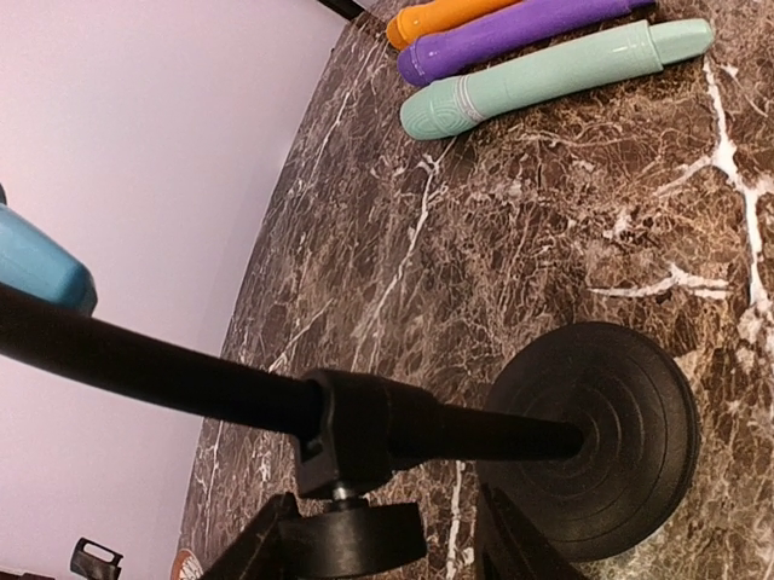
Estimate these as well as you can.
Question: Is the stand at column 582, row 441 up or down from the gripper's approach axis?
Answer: It's down in the gripper's frame.

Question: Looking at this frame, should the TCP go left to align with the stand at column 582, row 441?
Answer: No.

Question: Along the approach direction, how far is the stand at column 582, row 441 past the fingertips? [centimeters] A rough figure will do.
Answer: Roughly 5 centimeters ahead of the tips.

